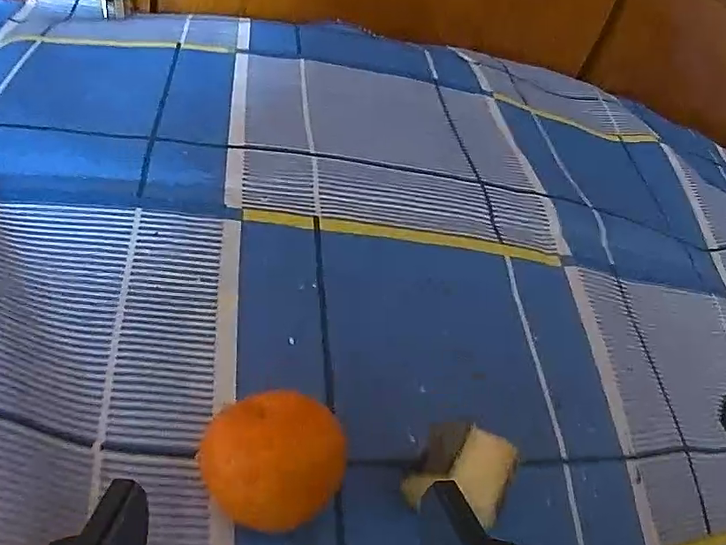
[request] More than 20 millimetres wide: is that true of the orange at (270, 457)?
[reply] Yes.
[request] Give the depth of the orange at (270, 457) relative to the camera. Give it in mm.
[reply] 140 millimetres.
